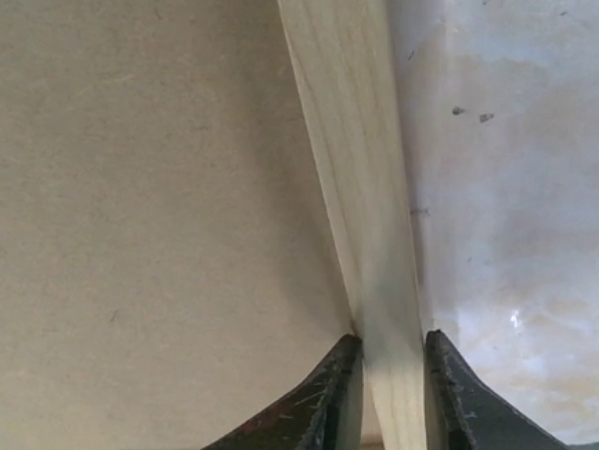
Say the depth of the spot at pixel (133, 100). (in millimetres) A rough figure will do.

117

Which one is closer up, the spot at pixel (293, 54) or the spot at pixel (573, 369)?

spot at pixel (293, 54)

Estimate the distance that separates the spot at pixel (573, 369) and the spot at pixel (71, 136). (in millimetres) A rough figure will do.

144

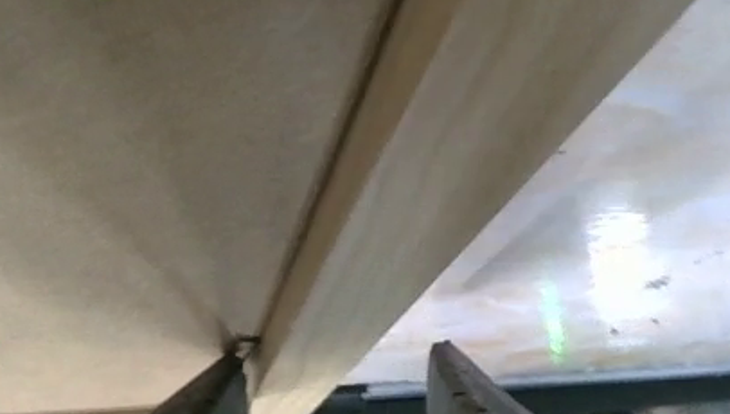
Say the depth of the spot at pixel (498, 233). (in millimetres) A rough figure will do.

124

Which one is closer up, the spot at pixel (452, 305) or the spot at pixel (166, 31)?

spot at pixel (166, 31)

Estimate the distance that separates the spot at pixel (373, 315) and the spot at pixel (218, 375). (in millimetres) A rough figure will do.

27

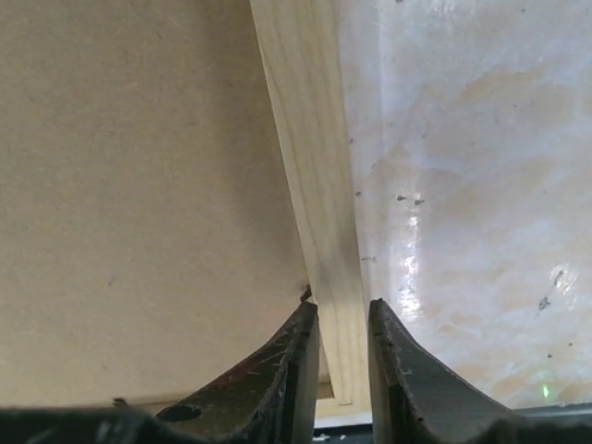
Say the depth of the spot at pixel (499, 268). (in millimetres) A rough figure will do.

170

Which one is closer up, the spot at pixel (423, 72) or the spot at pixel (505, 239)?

spot at pixel (423, 72)

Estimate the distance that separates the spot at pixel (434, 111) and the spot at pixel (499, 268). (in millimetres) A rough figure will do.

69

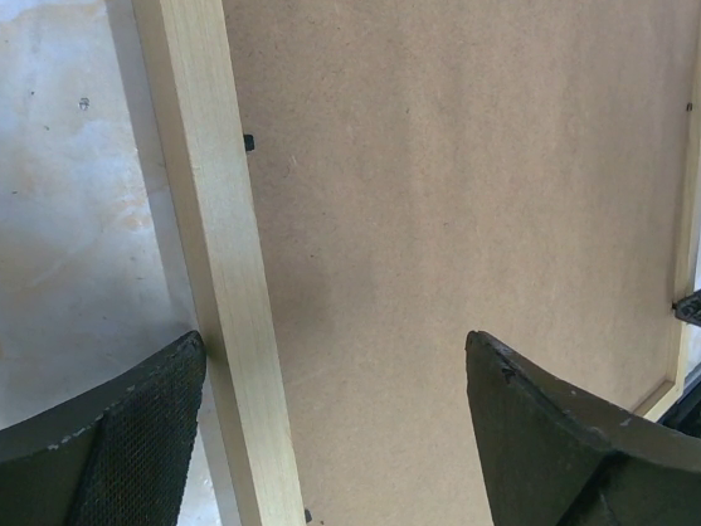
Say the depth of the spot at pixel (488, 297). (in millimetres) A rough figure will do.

227

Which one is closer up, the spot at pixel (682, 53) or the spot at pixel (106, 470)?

spot at pixel (106, 470)

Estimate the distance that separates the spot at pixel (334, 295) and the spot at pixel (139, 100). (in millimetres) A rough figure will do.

79

